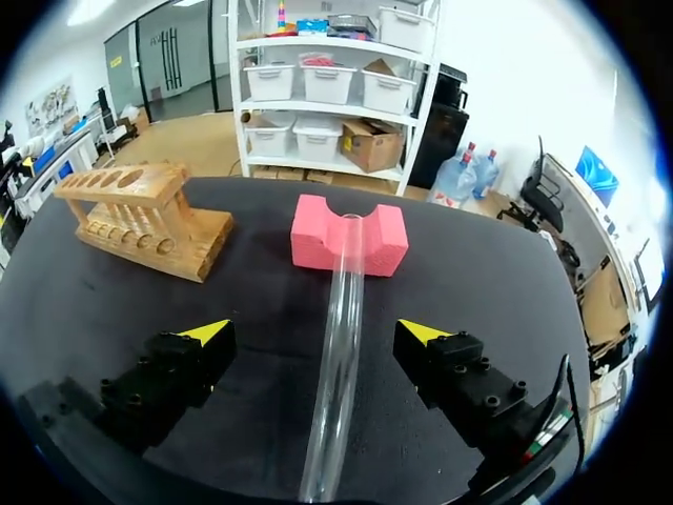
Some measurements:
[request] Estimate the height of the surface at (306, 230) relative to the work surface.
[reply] Approximately 3.6 centimetres
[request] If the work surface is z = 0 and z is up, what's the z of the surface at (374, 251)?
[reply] Approximately 2.8 centimetres
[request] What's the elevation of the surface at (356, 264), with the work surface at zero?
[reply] Approximately 2.6 centimetres
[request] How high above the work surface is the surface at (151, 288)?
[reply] Approximately 0.0 centimetres
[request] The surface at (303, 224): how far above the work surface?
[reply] Approximately 3.6 centimetres
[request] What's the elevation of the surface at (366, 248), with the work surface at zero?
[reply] Approximately 2.6 centimetres
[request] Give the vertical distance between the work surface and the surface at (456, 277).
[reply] Approximately 0.0 centimetres
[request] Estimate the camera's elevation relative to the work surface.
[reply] Approximately 14.4 centimetres
